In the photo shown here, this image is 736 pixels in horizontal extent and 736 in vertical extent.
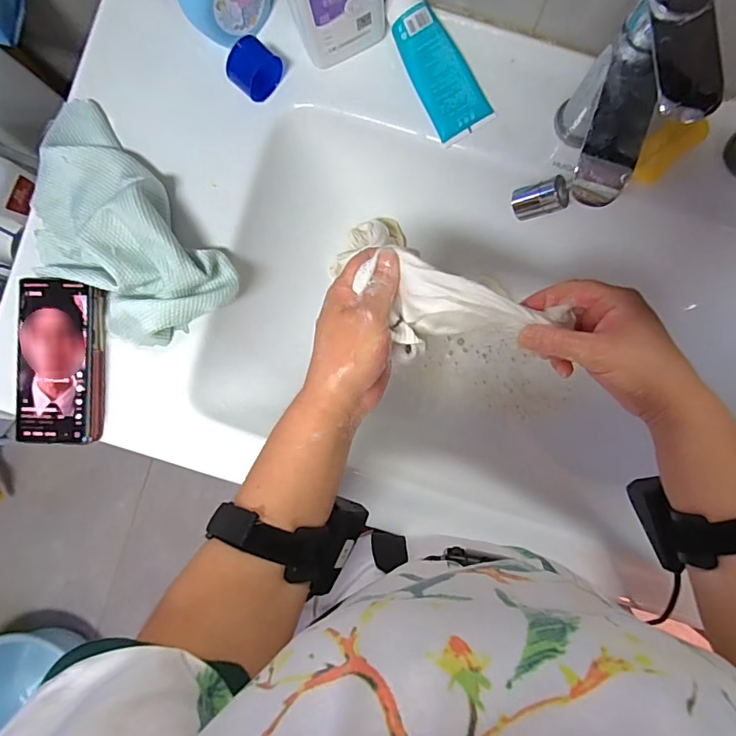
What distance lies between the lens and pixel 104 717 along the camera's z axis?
20.8 cm

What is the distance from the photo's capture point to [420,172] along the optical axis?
0.546 metres

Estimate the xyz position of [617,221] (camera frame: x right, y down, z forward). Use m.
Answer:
(0.279, -0.163, 0.507)

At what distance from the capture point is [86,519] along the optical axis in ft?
4.415

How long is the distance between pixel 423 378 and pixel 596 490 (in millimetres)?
240

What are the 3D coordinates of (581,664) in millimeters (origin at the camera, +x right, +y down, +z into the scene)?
(82, 114, 173)

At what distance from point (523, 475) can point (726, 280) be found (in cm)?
30.7

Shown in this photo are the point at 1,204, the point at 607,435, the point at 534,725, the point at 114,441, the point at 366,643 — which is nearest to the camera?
the point at 534,725

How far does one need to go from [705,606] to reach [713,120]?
1.468 feet

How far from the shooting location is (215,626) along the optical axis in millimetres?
285

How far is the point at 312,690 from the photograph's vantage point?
0.549 feet

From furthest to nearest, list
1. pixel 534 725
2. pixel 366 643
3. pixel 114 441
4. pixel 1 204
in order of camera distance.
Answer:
pixel 1 204
pixel 114 441
pixel 366 643
pixel 534 725

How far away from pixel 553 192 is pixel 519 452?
0.318 meters

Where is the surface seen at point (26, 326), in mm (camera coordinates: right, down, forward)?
(-320, -39, 458)

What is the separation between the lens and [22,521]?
133.1 centimetres

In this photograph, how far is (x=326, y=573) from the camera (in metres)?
0.357

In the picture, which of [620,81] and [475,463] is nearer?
[620,81]

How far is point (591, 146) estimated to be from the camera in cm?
33.3

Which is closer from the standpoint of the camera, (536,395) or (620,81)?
(620,81)

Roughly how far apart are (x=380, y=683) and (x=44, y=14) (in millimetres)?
1084

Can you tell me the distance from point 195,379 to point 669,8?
0.486 m

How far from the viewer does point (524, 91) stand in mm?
476

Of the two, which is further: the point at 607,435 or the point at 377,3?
the point at 607,435
